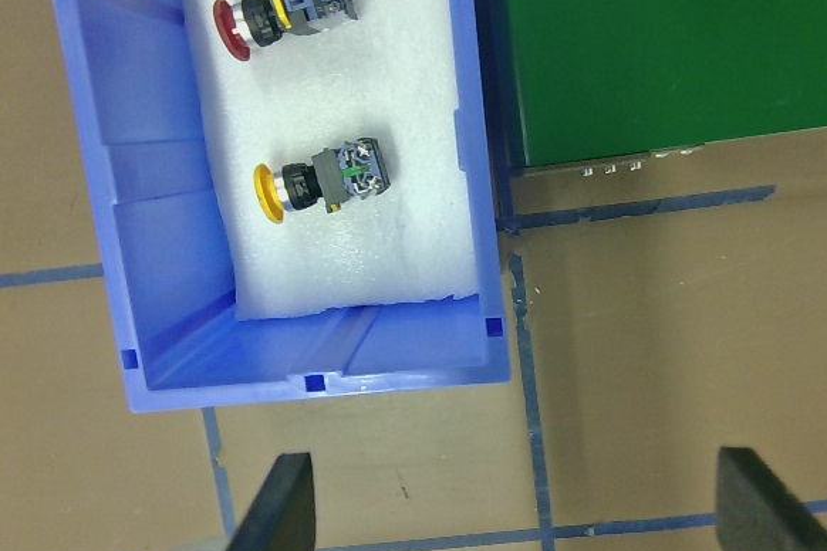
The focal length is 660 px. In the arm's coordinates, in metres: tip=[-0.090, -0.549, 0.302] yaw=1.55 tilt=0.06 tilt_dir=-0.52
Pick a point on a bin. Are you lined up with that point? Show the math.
Bin: pixel (130, 213)
Where the gripper would land: (492, 282)
Offset right in the picture ≈ -0.192 m
Offset up in the picture ≈ 0.036 m
Picture right, in the arm's axes = (cos(yaw), sin(yaw)) = (cos(1.55), sin(1.55)) = (0.021, 1.000)
Picture up, in the arm's axes = (-sin(yaw), cos(yaw)) = (-1.000, 0.021)
Move = offset right × picture right + offset up × picture up = -0.192 × (0.021, 1.000) + 0.036 × (-1.000, 0.021) = (-0.040, -0.191) m
New position = tip + move = (-0.090, -0.549) + (-0.040, -0.191) = (-0.130, -0.740) m
Distance to move = √((-0.040)² + (-0.191)²) = 0.195 m
Lined up (within 0.02 m)? 0.195 ≥ 0.02, so no
